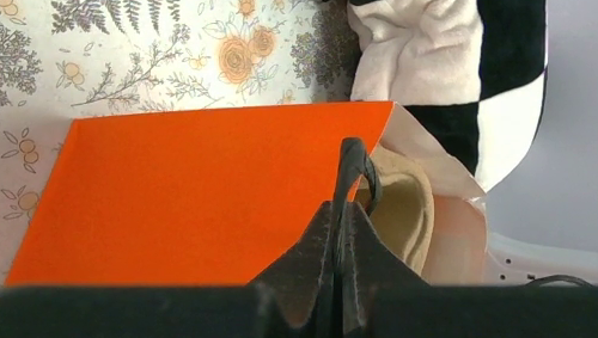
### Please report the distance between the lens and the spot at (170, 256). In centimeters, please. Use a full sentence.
Along the camera's viewing axis, the spot at (170, 256) is 22.8 centimeters out.

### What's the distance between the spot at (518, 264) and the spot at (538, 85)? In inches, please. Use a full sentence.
Between the spot at (518, 264) and the spot at (538, 85), the distance is 8.7 inches.

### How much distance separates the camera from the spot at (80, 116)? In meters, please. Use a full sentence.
Relative to the camera, the spot at (80, 116) sits at a depth of 0.386 meters.

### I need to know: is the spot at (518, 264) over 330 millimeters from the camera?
Yes

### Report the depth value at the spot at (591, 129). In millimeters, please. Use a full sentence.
The depth of the spot at (591, 129) is 732 millimeters.

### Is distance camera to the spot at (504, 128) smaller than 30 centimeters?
No

